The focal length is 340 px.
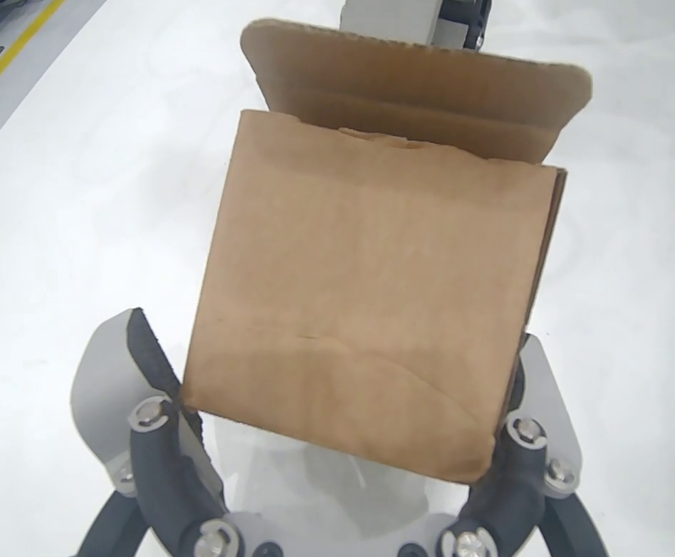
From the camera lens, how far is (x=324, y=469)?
0.466 ft

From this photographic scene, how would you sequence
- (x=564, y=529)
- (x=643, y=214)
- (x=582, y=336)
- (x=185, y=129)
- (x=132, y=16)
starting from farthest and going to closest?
(x=132, y=16) > (x=185, y=129) > (x=643, y=214) > (x=582, y=336) > (x=564, y=529)

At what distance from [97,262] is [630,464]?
295mm

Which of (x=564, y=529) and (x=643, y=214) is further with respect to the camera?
(x=643, y=214)

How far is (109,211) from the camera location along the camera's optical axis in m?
0.216

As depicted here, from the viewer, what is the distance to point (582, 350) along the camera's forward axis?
0.162 m

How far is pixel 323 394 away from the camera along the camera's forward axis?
0.080 metres

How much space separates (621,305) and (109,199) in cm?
30.6

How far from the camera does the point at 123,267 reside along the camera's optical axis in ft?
0.644

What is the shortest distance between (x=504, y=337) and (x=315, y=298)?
0.047m

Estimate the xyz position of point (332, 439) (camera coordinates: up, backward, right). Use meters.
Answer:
(-0.038, -0.078, -0.001)

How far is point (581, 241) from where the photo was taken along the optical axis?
191 millimetres

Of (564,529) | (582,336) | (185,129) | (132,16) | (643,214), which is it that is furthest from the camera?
(132,16)

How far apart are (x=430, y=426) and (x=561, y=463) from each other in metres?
0.034

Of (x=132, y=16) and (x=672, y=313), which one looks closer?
(x=672, y=313)

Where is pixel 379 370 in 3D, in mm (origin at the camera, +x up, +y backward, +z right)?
(-22, -80, 10)

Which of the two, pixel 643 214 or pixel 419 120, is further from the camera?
pixel 643 214

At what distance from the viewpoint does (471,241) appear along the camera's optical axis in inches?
3.28

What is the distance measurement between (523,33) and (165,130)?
11.22 inches

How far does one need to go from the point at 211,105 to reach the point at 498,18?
0.791 feet

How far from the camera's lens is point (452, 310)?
82mm

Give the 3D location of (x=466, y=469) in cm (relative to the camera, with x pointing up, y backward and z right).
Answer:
(-4.5, -7.5, 3.1)

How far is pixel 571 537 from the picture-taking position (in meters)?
0.066
